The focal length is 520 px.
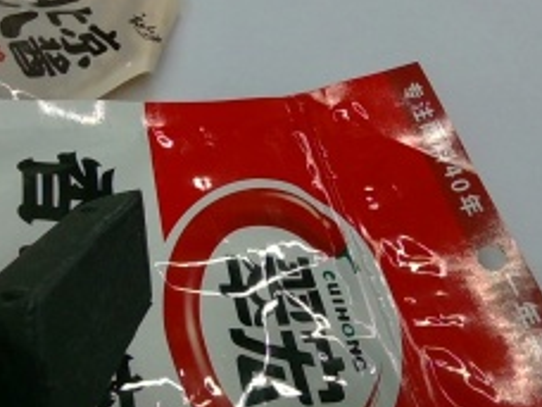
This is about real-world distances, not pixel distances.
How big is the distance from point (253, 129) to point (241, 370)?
0.261ft

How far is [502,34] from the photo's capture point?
0.782 feet

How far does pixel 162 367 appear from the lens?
0.431 feet

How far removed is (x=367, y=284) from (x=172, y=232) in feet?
0.191

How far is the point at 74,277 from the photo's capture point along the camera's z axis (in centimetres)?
7.4

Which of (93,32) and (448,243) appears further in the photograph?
(93,32)

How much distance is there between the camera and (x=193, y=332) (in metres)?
0.138

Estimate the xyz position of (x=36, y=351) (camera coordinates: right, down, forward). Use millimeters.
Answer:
(-28, 18, 66)

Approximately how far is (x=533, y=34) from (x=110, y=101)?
202mm

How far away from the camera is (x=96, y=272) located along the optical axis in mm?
79

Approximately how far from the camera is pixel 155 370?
131 mm

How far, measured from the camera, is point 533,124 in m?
0.207

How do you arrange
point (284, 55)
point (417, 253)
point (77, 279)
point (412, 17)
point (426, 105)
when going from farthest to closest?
point (412, 17)
point (284, 55)
point (426, 105)
point (417, 253)
point (77, 279)

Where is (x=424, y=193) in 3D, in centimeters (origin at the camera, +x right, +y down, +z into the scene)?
(5.0, -0.3, 16.5)

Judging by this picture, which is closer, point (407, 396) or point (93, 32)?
point (407, 396)

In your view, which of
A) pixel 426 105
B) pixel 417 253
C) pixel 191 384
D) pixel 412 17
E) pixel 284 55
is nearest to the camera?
pixel 191 384

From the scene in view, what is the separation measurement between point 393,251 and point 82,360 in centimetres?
10.3

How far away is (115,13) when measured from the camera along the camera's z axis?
18.8 cm

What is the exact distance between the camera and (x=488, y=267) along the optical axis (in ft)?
0.495

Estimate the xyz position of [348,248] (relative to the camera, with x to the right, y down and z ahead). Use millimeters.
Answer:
(24, 14, 156)

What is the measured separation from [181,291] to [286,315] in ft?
0.096

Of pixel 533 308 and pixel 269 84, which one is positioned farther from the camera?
pixel 269 84

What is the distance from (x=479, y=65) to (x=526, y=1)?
7.2 centimetres
